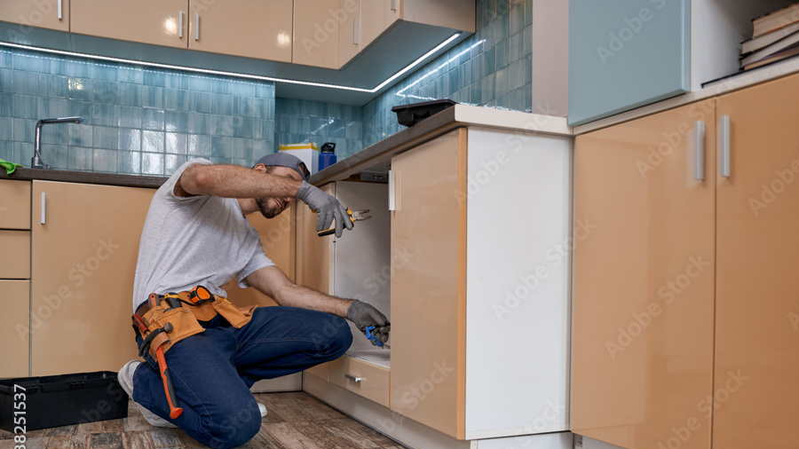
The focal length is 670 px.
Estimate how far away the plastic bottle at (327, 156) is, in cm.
303.0
